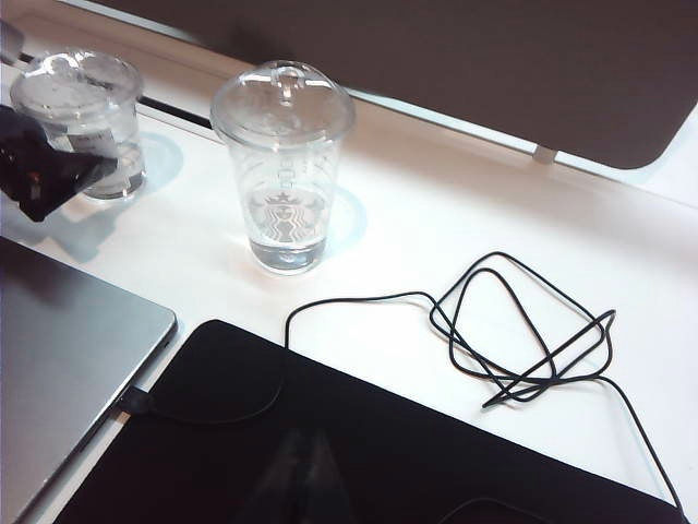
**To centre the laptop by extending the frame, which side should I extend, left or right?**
left

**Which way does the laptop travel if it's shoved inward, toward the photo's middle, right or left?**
right

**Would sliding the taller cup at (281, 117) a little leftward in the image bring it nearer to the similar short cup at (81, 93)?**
yes

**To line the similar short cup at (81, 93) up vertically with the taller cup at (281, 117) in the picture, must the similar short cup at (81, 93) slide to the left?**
no

